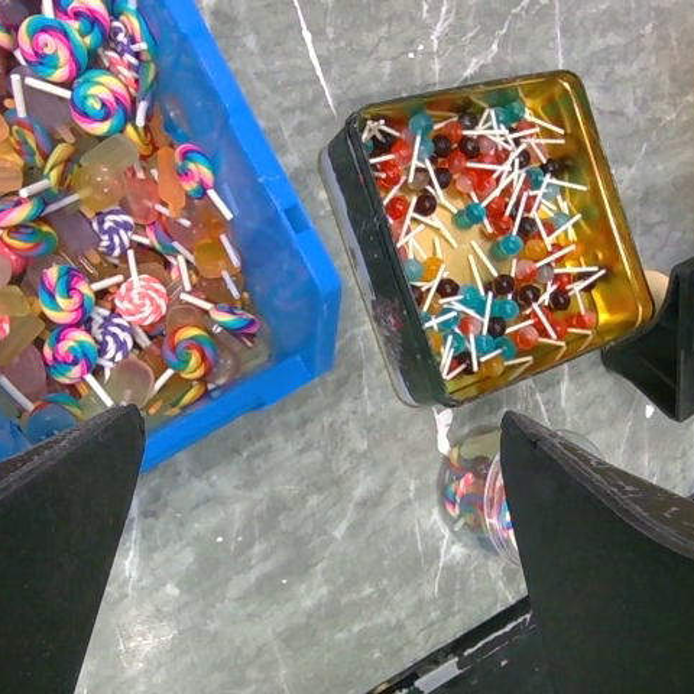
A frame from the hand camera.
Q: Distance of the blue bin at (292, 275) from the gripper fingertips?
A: 12.9 centimetres
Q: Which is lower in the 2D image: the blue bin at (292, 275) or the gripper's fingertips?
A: the gripper's fingertips
